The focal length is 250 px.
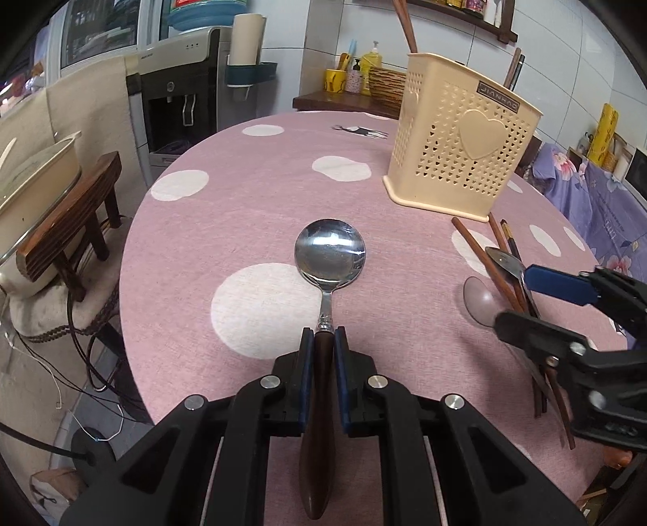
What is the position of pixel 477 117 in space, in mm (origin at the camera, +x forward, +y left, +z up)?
(158, -137, 137)

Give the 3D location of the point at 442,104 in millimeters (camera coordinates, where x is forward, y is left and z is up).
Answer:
(156, -100, 140)

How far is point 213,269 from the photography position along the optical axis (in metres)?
0.156

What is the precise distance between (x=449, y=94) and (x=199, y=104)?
0.674 metres

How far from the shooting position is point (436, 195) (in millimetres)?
230

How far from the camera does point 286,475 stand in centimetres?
8.2

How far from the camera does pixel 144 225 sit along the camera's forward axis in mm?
179

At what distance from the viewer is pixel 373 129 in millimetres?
436

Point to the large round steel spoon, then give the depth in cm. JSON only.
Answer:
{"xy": [330, 255], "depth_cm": 15.5}

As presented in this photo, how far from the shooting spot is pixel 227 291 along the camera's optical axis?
0.146m

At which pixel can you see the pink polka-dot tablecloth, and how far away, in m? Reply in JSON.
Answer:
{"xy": [251, 202], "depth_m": 0.212}

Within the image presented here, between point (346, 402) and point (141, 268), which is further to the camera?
point (141, 268)

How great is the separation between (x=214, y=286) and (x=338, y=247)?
8.3 cm

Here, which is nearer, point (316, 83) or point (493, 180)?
point (493, 180)

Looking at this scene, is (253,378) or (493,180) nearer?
(253,378)

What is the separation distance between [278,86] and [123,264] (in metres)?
0.829

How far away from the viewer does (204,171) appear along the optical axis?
0.817 feet

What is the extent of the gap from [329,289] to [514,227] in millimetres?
285

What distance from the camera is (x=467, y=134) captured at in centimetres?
17.2
